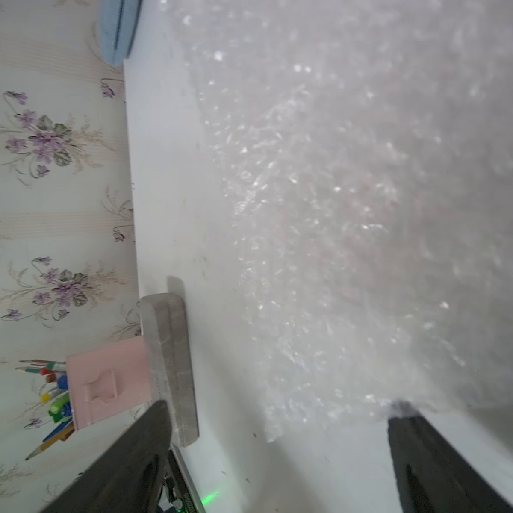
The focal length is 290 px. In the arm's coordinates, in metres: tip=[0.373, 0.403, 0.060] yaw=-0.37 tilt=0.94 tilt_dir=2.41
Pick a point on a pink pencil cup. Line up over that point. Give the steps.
Pink pencil cup: at (106, 381)
Going straight down, the gripper lands at: (368, 368)
Gap right in the picture ≈ -0.322 m
Gap up in the picture ≈ -0.142 m
Picture right, in the arm's axes = (cos(yaw), sin(yaw)) = (cos(-0.37), sin(-0.37)) = (0.932, -0.362)
Picture up, in the arm's axes = (-sin(yaw), cos(yaw)) = (0.362, 0.932)
Move = gap right · picture right + gap up · picture up = -0.322 · (0.932, -0.362) + (-0.142) · (0.362, 0.932) = (-0.352, -0.016) m
New position = tip + move = (0.373, 0.403) + (-0.352, -0.016) = (0.021, 0.387) m
Distance to move = √((-0.352)² + (-0.016)²) = 0.352 m
Lined up before the move (within 0.02 m)? 0.352 ≥ 0.02, so no
